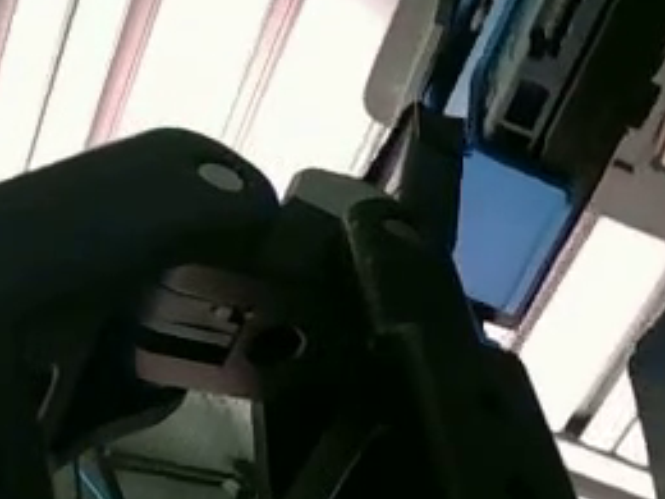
| the spot at pixel (622, 461) camera range (millimetres) | 392 |
| distance camera to the spot at pixel (464, 438) (millimetres) | 82 |
| depth at the spot at pixel (300, 272) (millimetres) | 105 |
| the spot at pixel (407, 290) distance from lens (millimetres) | 101 |
| depth of the spot at pixel (441, 323) (millimetres) | 96 |
| camera distance difference the spot at pixel (244, 80) vs the spot at pixel (428, 300) (millimetres) | 241 |
| the spot at pixel (300, 272) distance from the spot at pixel (622, 461) (millimetres) | 322 |
